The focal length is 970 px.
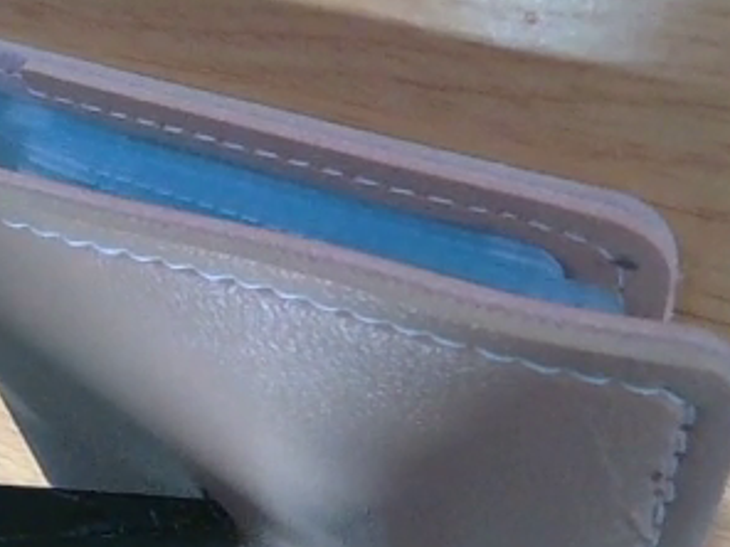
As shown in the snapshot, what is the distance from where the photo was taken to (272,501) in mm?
95

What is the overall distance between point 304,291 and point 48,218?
23 millimetres

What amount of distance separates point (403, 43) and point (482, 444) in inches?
1.18

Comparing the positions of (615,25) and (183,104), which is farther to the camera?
(183,104)

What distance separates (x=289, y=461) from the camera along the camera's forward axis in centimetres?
8.7

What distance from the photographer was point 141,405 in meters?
0.09

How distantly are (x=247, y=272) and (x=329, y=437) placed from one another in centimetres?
1.8

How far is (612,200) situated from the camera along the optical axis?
6.8 cm

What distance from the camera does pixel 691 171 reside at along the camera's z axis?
6.5 cm

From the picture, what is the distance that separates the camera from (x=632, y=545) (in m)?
0.07

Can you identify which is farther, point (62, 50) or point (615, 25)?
point (62, 50)

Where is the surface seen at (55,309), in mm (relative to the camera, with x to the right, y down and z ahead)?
(-27, 3, 84)

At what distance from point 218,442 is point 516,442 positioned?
3.2 centimetres

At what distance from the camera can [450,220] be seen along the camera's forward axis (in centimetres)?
7.5

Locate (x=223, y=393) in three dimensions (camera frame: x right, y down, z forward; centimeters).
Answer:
(-1.2, 1.0, 8.3)

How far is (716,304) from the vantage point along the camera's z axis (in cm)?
7.2

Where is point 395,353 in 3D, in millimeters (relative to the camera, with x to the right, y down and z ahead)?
(2, 6, 69)

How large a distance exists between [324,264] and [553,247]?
0.02 metres

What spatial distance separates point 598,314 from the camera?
0.06 metres

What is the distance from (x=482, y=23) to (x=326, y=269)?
0.02 metres
